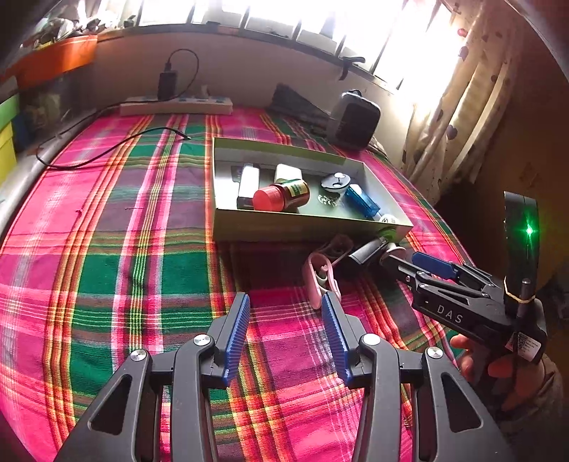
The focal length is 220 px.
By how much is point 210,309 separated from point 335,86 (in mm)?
660

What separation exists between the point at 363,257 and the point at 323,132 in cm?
41.6

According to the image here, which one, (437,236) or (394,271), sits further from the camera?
(437,236)

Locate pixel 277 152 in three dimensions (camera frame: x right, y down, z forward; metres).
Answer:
(-0.009, -0.122, 0.284)

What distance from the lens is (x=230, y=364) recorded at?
71 millimetres

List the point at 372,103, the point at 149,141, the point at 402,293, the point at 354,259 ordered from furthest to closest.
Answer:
1. the point at 372,103
2. the point at 149,141
3. the point at 402,293
4. the point at 354,259

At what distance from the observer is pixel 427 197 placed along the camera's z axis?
2.093 ft

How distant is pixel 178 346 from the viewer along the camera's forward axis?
11.9 centimetres

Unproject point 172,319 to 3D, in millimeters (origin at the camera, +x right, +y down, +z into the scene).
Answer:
(-76, 53, 129)

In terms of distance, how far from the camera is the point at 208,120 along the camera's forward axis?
370 mm

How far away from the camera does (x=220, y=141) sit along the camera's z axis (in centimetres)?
25.0

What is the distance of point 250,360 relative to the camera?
129 millimetres

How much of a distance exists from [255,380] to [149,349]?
0.236ft

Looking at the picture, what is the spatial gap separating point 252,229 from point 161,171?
0.482 ft

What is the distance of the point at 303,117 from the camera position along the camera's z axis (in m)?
0.525

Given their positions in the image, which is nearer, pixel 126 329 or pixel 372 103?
pixel 126 329

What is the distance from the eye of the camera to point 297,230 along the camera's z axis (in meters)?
0.195

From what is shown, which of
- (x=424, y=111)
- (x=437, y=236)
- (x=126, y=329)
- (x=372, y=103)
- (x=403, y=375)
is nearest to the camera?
(x=403, y=375)

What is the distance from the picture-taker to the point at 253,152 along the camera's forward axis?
274mm

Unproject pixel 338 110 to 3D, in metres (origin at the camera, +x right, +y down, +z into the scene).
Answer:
(0.118, -0.288, 0.409)

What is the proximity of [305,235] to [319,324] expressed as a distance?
0.083m

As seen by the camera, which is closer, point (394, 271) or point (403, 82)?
point (394, 271)

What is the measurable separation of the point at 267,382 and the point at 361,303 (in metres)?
0.111
